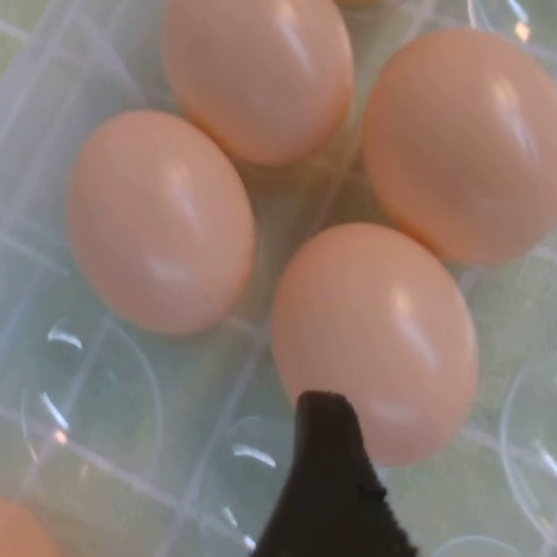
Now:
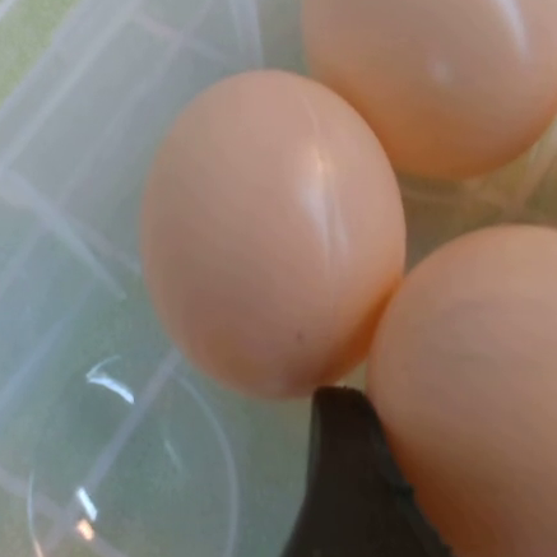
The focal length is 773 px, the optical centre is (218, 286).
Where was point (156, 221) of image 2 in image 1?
[68, 229]
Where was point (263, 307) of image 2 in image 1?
[141, 282]
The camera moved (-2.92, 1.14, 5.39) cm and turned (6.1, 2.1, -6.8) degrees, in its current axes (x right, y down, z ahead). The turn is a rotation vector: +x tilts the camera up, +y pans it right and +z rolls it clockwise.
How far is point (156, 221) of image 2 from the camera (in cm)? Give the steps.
In image 1: (68, 229)
Lens distortion: small
With the camera's turn undone = (68, 229) rotated by (-6.1, -2.1, 6.8) degrees = (42, 292)
Shift in x = 42 - 156 = -114 px
Pixels from centre = 42 - 218 = -176 px
Depth = (focal length * move right - pixels from centre * move ahead) / shift = (773 * (-2.92) - (-176) * 5.39) / (-114) = (-2257.16 - (-948.64)) / (-114) = -1308.52 / (-114) = 11.5 cm
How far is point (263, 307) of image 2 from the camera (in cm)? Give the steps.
In image 1: (141, 282)
Lens distortion: small
With the camera's turn undone = (141, 282) rotated by (-6.1, -2.1, 6.8) degrees = (108, 354)
Shift in x = 108 - 263 = -155 px
Pixels from centre = 108 - 218 = -110 px
Depth = (focal length * move right - pixels from centre * move ahead) / shift = (773 * (-2.92) - (-110) * 5.39) / (-155) = (-2257.16 - (-592.9)) / (-155) = -1664.26 / (-155) = 10.7 cm
